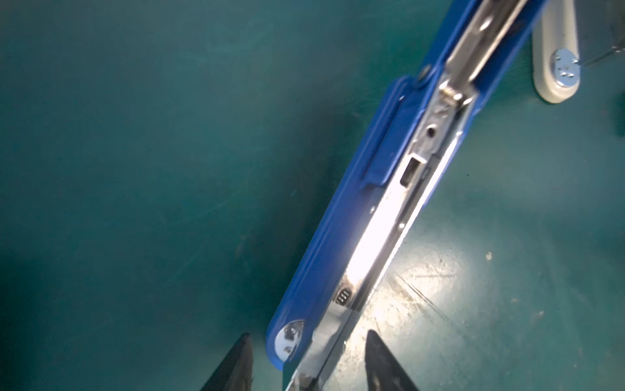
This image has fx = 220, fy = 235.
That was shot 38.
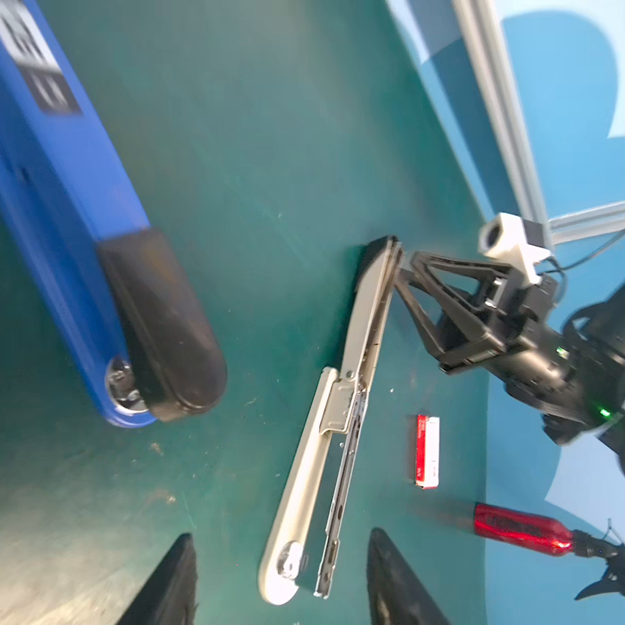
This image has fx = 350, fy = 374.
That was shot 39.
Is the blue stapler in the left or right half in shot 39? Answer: left
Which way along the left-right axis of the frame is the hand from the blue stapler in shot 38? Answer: left
